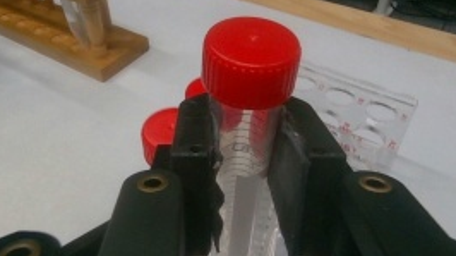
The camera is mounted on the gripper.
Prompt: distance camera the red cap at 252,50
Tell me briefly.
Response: The red cap at 252,50 sits about 0.065 m away.

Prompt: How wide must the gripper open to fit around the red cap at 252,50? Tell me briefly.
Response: I'd estimate 0.017 m.

